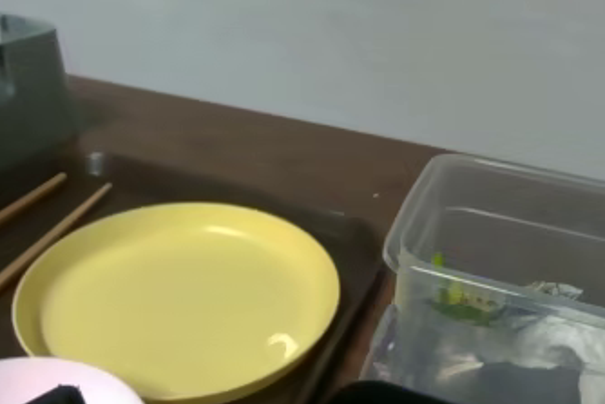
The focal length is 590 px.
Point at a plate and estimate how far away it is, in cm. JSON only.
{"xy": [182, 296], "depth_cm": 36.8}
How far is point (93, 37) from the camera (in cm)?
68.2
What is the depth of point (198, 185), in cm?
48.9
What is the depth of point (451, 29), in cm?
56.6
